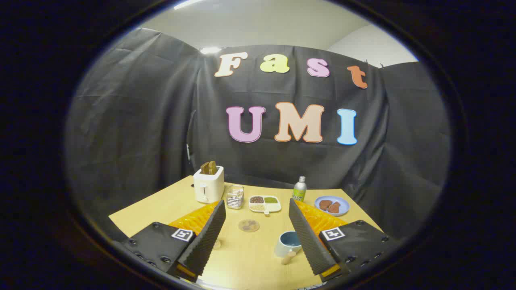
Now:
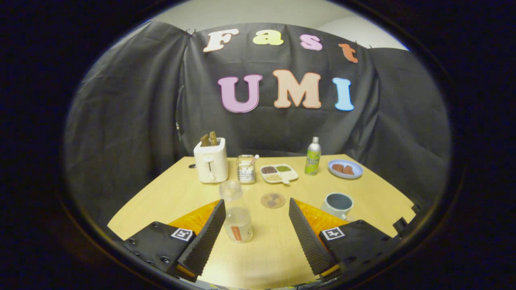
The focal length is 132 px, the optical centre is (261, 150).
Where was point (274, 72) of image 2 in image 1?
[277, 105]
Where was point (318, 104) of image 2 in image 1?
[319, 139]
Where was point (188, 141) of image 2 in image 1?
[196, 162]
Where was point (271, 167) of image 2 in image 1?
[260, 197]
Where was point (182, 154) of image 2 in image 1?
[188, 172]
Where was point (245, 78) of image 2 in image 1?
[250, 109]
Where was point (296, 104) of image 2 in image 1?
[297, 138]
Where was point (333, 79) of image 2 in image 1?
[338, 111]
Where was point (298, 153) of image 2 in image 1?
[294, 184]
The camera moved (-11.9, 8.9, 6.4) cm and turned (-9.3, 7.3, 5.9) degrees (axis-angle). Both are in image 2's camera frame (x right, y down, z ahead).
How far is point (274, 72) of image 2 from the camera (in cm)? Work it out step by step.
In image 1: (277, 105)
Lens distortion: too large to triangulate
Estimated depth ≈ 72.2 cm
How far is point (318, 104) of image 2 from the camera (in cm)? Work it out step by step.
In image 1: (319, 139)
Lens distortion: too large to triangulate
Estimated depth ≈ 78.9 cm
